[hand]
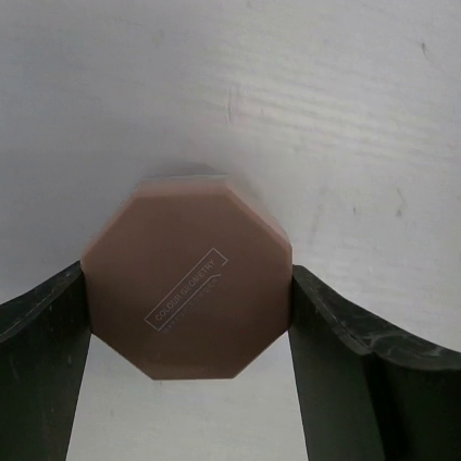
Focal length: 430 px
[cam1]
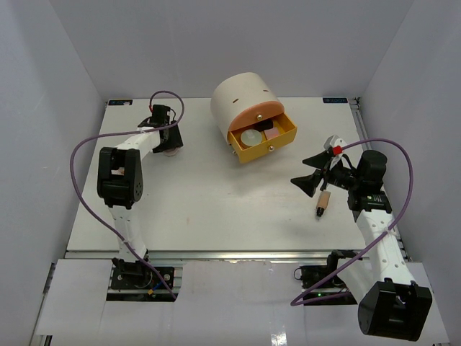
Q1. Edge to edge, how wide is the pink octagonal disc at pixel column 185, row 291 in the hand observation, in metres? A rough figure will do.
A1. 0.06 m.

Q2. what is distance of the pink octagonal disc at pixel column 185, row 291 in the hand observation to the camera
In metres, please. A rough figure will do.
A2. 0.12 m.

